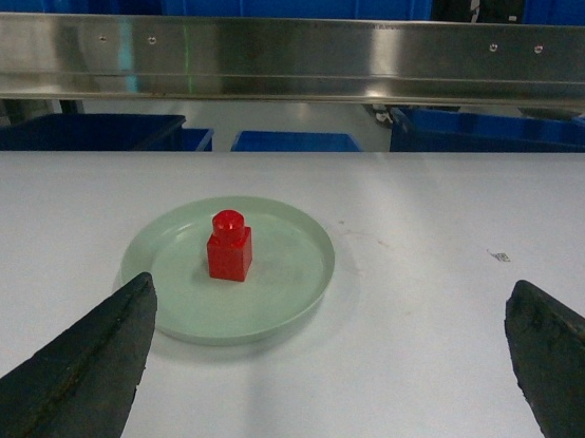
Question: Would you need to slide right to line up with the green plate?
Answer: No

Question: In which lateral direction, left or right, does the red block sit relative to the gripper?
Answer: Left

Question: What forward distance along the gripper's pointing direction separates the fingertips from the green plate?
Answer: 0.164 meters

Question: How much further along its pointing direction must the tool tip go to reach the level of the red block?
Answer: 0.200 meters

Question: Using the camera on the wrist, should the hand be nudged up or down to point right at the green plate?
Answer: Down

